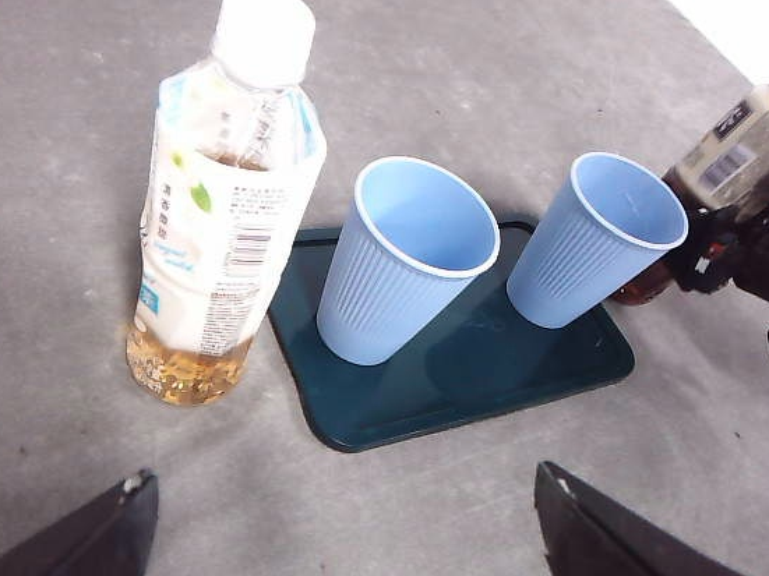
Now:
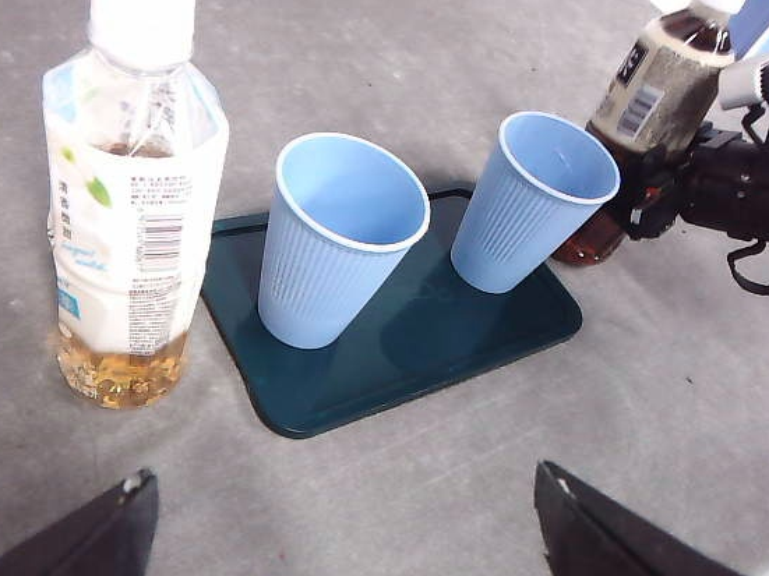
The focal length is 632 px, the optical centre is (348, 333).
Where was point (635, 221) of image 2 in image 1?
[701, 270]
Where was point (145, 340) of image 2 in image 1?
[216, 342]
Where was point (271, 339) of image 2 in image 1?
[326, 352]
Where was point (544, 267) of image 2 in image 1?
[601, 307]
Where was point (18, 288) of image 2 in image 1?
[93, 279]
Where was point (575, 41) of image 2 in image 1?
[643, 85]
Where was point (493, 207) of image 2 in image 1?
[557, 242]
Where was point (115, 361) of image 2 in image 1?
[180, 358]
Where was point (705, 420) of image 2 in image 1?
[751, 477]
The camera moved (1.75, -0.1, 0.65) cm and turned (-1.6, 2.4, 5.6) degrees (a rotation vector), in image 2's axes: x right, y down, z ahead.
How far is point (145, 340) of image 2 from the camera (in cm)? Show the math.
In image 1: (216, 342)
Lens distortion: small
Without the rotation = (216, 342) rotated by (1.6, -2.4, -5.6) degrees = (189, 339)
Shift in x = 189 - 145 = 44 px
Pixels from centre = 189 - 348 = -159 px
Depth = (focal length * move right - pixels from centre * move ahead) / shift = (632 * 1.75 - (-159) * 0.65) / 44 = (1106 - (-103.35)) / 44 = 1209.35 / 44 = 27.5 cm
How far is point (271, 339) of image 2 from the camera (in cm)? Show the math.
In image 1: (326, 352)
Lens distortion: small
Without the rotation = (326, 352) rotated by (1.6, -2.4, -5.6) degrees = (301, 338)
Shift in x = 301 - 271 = 30 px
Pixels from centre = 301 - 348 = -47 px
Depth = (focal length * move right - pixels from centre * move ahead) / shift = (632 * 1.75 - (-47) * 0.65) / 30 = (1106 - (-30.55)) / 30 = 1136.55 / 30 = 37.9 cm
